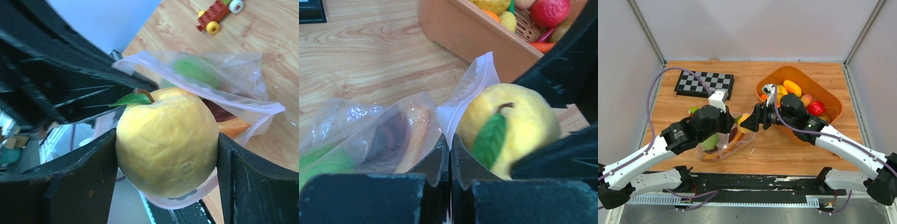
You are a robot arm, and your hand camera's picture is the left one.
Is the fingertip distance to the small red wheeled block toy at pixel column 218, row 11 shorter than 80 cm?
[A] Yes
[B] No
A
